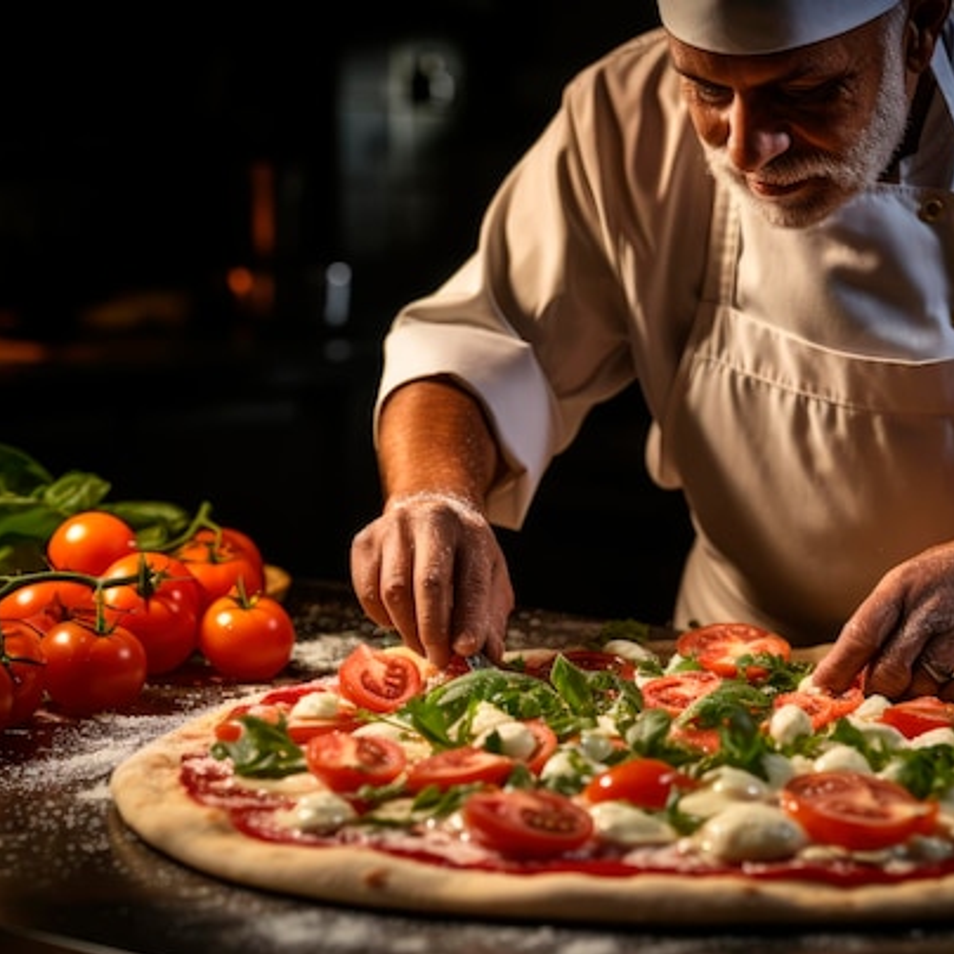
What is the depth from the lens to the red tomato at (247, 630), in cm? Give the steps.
Opposite edges: (199, 635), (295, 635)
Real span across the view ≈ 11.6 cm
Span in pixels = 295 − 199 = 96 px
Focal length ≈ 1880 px
Distance from the camera = focal length × real span ÷ span in pixels = 1880 × 11.6 ÷ 96 = 227.2 cm
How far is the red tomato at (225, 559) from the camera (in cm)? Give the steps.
Opposite edges: (177, 559), (260, 559)
Real span across the view ≈ 10.9 cm
Span in pixels = 260 − 177 = 83 px
Distance from the camera = focal length × real span ÷ span in pixels = 1880 × 10.9 ÷ 83 = 246.9 cm
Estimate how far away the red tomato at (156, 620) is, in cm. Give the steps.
Opposite edges: (123, 557), (190, 658)
Real span across the view ≈ 14.5 cm
Span in pixels = √((190 − 123)² + (658 − 557)²) = 121 px
Distance from the camera = focal length × real span ÷ span in pixels = 1880 × 14.5 ÷ 121 = 225.3 cm
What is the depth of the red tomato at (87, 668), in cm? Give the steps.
Opposite edges: (42, 668), (147, 668)
Real span across the view ≈ 11.5 cm
Span in pixels = 147 − 42 = 105 px
Distance from the camera = focal length × real span ÷ span in pixels = 1880 × 11.5 ÷ 105 = 205.9 cm
